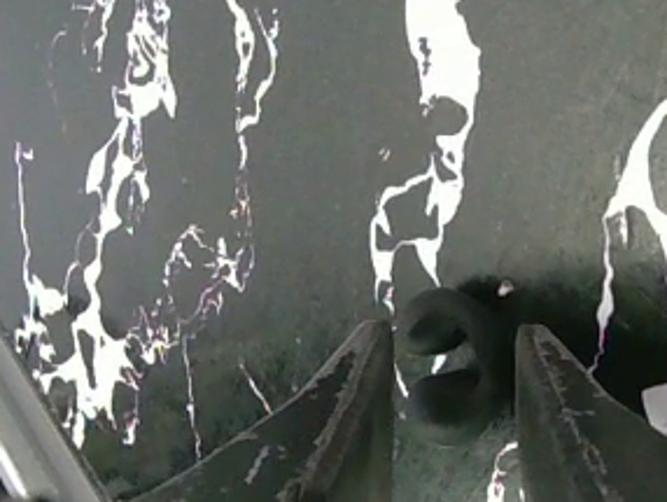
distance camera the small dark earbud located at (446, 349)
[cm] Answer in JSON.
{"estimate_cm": 15.5}

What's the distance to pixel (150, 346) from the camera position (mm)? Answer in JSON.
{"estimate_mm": 245}

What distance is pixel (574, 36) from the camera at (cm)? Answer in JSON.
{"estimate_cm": 13.5}

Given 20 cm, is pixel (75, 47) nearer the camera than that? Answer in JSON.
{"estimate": false}

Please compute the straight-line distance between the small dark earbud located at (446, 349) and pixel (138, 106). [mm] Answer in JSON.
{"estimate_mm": 115}

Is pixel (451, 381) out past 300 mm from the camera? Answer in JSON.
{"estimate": false}

